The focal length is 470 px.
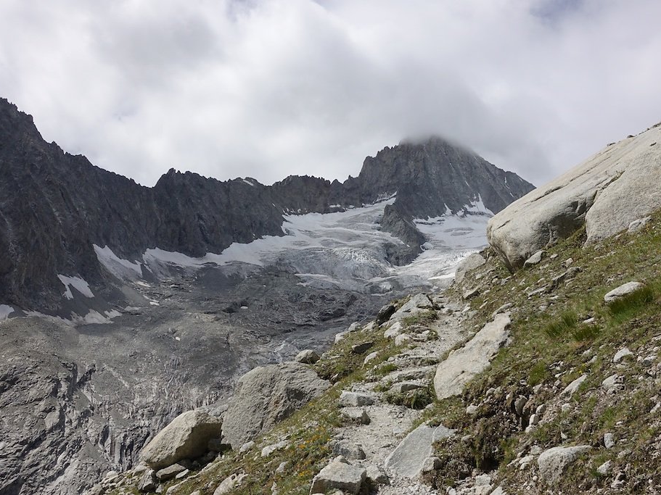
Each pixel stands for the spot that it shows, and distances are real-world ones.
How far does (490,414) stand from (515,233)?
1441 cm

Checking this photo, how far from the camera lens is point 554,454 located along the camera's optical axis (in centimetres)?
673

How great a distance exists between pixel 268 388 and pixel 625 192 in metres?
15.7

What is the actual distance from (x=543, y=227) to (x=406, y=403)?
38.1 ft

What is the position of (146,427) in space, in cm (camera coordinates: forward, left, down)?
(8068, 3110, 3067)

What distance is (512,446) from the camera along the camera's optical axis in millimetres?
8083

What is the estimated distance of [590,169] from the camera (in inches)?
917

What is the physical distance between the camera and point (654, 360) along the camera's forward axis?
22.9ft

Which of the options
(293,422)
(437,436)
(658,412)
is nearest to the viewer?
(658,412)

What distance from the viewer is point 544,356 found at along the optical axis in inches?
377

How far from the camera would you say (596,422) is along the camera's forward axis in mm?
6784

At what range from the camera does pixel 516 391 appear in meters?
8.97

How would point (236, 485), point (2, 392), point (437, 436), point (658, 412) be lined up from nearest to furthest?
point (658, 412) < point (437, 436) < point (236, 485) < point (2, 392)

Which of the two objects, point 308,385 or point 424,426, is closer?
point 424,426

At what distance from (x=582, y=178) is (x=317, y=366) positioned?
1553cm

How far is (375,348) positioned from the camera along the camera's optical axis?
69.1 ft

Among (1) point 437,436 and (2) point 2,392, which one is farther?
(2) point 2,392

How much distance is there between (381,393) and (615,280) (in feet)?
24.0

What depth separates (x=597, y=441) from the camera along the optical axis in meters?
6.48

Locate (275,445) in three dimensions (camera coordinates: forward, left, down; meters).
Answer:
(13.40, 1.56, 5.63)

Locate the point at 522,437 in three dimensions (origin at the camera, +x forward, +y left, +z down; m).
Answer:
(8.04, -3.33, 3.29)

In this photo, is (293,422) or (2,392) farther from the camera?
(2,392)

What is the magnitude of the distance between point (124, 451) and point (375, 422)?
7730 cm
